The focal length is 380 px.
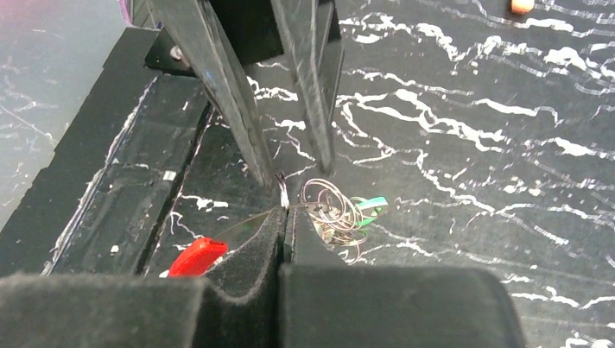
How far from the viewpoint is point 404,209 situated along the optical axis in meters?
0.317

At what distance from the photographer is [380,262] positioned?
29.5cm

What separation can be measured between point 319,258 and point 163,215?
0.258 m

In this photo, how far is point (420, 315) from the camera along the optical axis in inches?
1.24

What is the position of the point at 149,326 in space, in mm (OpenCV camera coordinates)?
(-13, 13, 31)

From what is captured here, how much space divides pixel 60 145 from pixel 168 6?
0.925 feet

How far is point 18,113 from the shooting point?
360 millimetres

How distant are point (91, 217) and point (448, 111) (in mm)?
340

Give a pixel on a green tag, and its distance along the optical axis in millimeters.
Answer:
(371, 205), 319 millimeters

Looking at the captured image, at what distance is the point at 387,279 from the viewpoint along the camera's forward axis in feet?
0.111

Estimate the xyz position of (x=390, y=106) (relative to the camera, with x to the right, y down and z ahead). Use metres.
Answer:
(0.083, -0.067, 0.371)

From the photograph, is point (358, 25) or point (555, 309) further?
point (358, 25)

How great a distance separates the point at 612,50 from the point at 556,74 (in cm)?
8.6

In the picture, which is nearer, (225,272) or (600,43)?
(225,272)

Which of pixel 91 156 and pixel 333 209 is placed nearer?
pixel 333 209

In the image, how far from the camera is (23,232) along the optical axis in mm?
301

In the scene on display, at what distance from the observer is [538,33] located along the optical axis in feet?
1.399

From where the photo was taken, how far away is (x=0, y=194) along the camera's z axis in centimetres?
31.7
